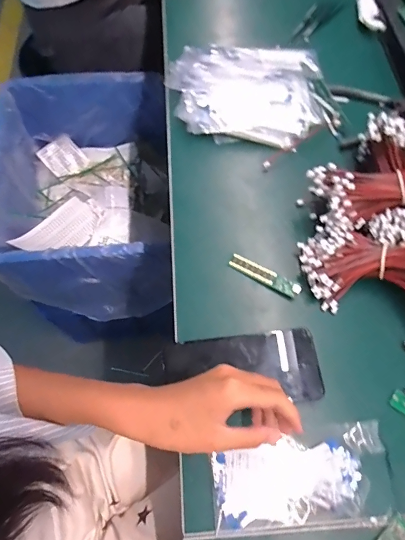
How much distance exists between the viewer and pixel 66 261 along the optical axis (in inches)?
23.32

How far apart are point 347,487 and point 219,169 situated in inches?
15.10

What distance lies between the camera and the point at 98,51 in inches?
31.63

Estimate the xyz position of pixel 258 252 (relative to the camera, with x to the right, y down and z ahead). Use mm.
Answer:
(75, -24, 497)

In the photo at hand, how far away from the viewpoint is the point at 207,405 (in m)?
0.27

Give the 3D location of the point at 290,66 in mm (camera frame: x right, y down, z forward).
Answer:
(129, -299, 537)

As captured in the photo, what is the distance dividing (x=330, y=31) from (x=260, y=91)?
0.678ft

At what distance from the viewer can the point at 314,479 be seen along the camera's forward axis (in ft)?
1.09

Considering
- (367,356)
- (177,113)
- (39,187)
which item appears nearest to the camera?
(367,356)

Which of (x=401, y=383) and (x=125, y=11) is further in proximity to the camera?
(x=125, y=11)

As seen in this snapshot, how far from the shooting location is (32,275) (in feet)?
2.00

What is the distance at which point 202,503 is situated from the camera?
1.069 ft

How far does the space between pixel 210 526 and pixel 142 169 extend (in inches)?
27.98

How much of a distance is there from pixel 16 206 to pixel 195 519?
0.58 meters

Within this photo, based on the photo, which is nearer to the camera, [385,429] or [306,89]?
[385,429]

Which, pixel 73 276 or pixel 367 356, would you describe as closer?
pixel 367 356

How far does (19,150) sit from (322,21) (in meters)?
0.59

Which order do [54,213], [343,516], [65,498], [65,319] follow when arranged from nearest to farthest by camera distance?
[65,498]
[343,516]
[54,213]
[65,319]

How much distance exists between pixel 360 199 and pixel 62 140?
0.68 metres

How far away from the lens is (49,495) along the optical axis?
0.909ft

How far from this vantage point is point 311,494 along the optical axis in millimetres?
327

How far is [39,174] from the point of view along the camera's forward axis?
807 mm

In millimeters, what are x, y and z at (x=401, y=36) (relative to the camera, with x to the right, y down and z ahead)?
(297, -348, 547)
